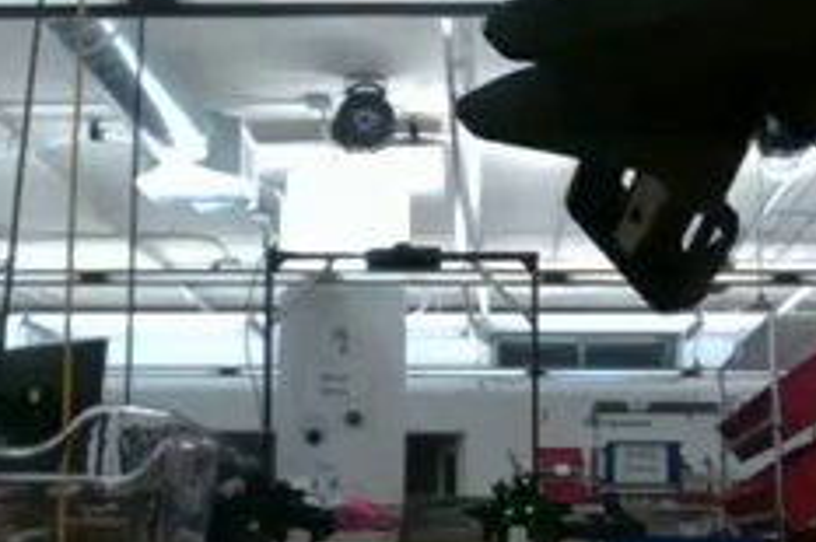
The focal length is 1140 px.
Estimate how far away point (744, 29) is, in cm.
25.9
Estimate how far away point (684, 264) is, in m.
0.333
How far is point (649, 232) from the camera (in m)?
0.357
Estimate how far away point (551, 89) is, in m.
0.278
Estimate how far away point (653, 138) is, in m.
0.281
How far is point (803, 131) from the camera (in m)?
0.309
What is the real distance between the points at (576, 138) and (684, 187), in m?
0.040
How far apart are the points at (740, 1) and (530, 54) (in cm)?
4.8
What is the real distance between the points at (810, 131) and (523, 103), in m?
0.089
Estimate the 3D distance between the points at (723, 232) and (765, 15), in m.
0.083
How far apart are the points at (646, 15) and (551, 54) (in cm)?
2.2
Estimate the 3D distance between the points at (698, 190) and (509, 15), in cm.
7.7
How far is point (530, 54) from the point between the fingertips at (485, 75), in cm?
1.3
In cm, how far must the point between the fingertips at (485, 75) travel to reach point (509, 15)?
1.4
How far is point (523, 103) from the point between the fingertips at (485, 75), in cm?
1.5
